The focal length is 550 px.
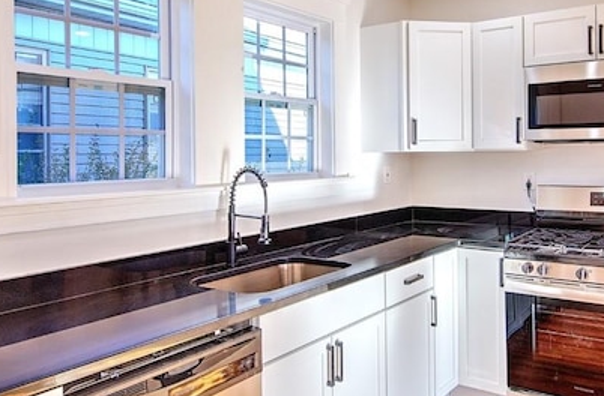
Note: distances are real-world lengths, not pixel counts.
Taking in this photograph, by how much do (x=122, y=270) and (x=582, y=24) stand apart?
240 cm

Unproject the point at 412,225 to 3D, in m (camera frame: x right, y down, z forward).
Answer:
(0.73, 0.18, 3.59)

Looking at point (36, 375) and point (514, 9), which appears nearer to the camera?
point (36, 375)

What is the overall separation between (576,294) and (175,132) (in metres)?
1.95

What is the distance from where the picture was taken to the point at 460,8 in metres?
3.32

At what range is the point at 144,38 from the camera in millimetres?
2271

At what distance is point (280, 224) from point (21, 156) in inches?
45.6

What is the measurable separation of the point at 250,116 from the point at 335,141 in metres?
0.55

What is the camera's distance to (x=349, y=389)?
2.24 meters

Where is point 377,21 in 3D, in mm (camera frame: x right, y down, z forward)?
(467, -1090, 3292)

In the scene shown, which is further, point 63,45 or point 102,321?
point 63,45

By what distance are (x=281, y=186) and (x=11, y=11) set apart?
131 cm

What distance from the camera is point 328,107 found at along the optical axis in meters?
3.05

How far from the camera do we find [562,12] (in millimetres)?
2651

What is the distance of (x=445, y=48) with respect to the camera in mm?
3009

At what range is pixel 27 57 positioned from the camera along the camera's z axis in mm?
1923

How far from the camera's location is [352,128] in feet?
10.3

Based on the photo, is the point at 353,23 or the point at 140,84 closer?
the point at 140,84

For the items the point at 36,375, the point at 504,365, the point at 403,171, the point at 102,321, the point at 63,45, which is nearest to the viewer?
the point at 36,375

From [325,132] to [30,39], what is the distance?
1.55m

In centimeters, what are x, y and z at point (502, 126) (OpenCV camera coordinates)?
(112, -40, 295)

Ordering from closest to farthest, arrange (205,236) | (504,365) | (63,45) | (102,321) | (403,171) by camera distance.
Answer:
(102,321)
(63,45)
(205,236)
(504,365)
(403,171)

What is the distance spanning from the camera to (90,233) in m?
1.99
